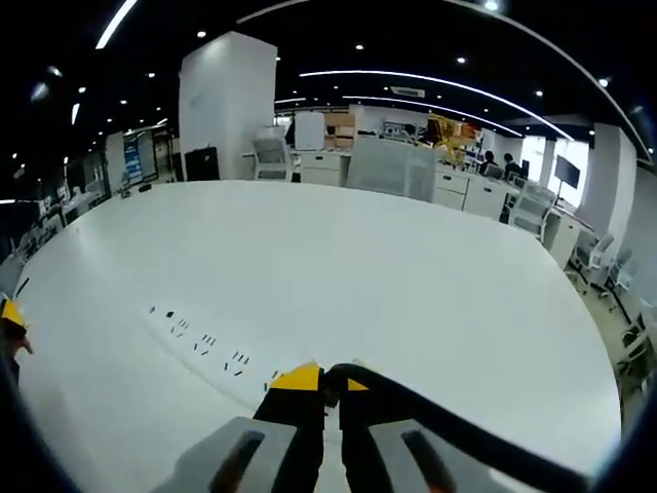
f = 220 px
the surface at 203,178 z distance from camera: 2063 mm.
depth at the surface at 228,106: 1862 mm.
estimated 3D distance, the surface at 386,190 to the surface at 203,178: 2111 mm.
the surface at 386,190 camera distance: 1075 mm.
estimated depth of the surface at 358,252: 331 mm.
the surface at 464,292 depth: 255 mm.
